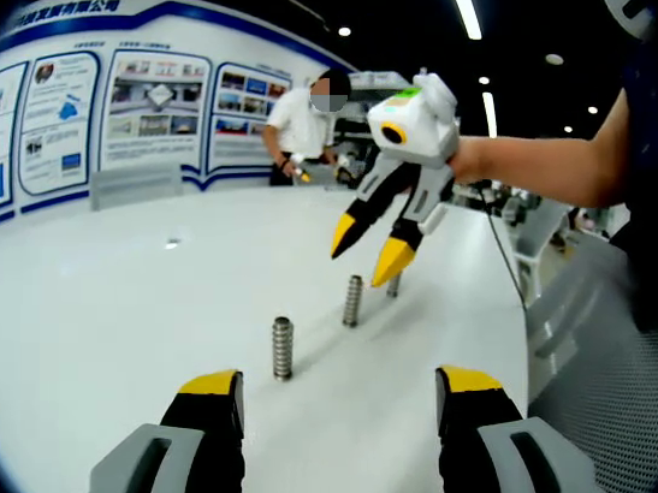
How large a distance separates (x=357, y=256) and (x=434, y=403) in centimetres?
32.0

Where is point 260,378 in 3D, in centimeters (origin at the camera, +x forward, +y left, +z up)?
(18.2, 5.6, -10.6)

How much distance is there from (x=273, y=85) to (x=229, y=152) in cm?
88.3

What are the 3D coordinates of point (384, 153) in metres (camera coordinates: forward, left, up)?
(0.256, -0.059, 0.100)

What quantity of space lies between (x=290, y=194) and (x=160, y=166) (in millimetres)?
599

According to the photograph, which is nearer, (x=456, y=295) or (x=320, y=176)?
(x=456, y=295)

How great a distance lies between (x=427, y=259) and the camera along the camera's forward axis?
494 mm

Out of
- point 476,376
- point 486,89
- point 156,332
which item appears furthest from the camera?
point 486,89

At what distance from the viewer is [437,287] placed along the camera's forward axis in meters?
0.369

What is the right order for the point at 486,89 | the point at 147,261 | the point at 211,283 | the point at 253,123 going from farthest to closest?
1. the point at 486,89
2. the point at 253,123
3. the point at 147,261
4. the point at 211,283

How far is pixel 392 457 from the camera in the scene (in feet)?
0.396

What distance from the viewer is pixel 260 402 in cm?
15.9

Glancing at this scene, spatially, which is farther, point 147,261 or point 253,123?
point 253,123

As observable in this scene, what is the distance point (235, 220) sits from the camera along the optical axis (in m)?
0.624

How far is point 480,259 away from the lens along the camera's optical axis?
0.530 meters

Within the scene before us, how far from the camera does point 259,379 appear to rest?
0.181m

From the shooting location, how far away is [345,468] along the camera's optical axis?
11.4 centimetres

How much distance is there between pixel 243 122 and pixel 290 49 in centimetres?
107.2

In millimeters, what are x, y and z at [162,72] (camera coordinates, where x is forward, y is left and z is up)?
(1379, 1356, 1419)

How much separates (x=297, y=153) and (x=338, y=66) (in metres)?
2.385

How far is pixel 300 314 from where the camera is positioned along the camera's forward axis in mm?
276

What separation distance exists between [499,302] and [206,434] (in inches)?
16.40

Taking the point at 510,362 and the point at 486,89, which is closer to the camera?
the point at 510,362
